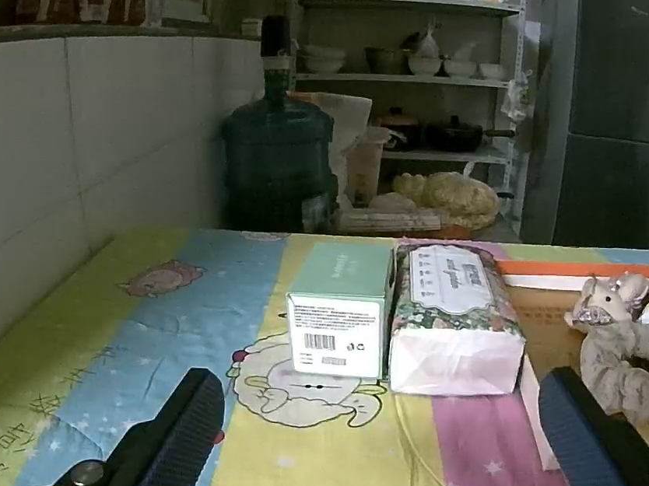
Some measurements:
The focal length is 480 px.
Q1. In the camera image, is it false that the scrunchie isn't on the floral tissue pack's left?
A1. no

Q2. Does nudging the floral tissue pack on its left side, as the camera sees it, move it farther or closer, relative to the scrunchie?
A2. closer

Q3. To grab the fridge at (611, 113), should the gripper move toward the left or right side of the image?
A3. right

